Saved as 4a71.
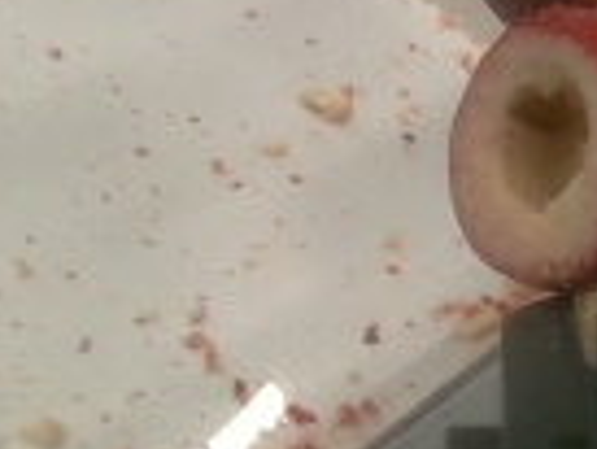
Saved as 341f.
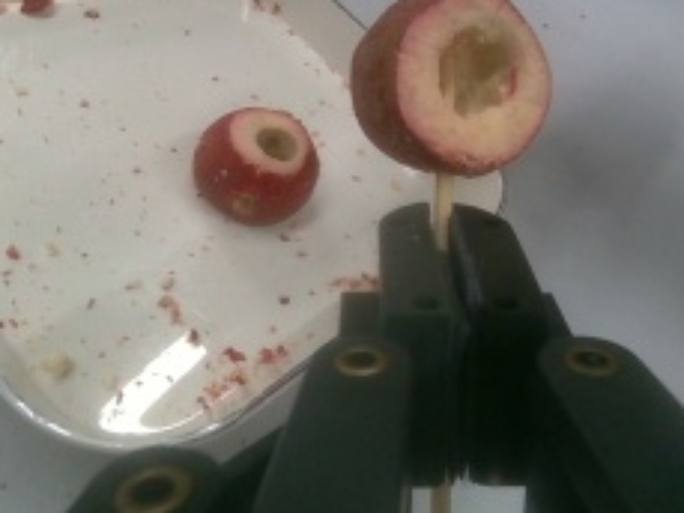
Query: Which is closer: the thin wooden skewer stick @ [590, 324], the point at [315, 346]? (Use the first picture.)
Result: The thin wooden skewer stick @ [590, 324].
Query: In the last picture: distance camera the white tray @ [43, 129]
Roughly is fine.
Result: 168 millimeters.
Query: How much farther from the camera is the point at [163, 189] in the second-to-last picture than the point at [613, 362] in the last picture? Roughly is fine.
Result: 103 millimeters.
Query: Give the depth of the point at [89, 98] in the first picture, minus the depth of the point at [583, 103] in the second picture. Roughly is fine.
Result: -100 millimeters.
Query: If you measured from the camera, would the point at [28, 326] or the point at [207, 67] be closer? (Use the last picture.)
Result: The point at [28, 326].
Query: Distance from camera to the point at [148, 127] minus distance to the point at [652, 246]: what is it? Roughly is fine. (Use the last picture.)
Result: -56 millimeters.
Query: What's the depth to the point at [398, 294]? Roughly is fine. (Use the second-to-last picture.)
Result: 167 millimeters.
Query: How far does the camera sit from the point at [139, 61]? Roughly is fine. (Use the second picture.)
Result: 194 millimeters.
